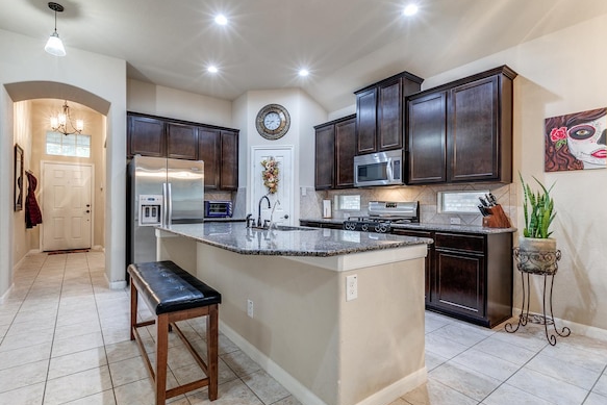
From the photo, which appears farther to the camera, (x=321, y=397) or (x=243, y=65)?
(x=243, y=65)

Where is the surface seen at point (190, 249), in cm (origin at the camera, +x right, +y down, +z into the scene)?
(-120, 49, 323)

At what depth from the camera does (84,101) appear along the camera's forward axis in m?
4.22

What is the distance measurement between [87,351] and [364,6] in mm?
3940

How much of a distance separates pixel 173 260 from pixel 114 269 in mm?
1570

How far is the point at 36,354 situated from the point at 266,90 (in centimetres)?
451

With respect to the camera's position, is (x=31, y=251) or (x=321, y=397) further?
(x=31, y=251)

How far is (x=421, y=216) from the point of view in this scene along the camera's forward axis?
13.6 ft

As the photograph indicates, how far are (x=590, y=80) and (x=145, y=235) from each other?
16.8 feet

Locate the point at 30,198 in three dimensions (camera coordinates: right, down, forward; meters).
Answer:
(-5.71, -0.09, 6.27)

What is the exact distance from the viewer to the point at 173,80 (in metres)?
4.85

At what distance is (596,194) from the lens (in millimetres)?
2870

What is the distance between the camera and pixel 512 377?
2.15 m

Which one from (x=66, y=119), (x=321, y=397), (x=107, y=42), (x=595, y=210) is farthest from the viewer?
(x=66, y=119)

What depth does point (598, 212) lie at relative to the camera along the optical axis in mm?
2860

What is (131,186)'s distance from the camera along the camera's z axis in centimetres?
424

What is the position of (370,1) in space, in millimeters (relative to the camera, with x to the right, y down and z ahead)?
(643, -1956, 3034)

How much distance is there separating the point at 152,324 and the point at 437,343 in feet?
8.04

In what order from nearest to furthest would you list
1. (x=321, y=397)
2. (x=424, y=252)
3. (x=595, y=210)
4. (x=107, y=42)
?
(x=321, y=397)
(x=424, y=252)
(x=595, y=210)
(x=107, y=42)

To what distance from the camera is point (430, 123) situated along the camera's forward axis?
3.71 metres

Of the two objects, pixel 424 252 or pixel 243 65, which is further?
pixel 243 65

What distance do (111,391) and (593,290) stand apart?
3908mm

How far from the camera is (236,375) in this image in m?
2.09
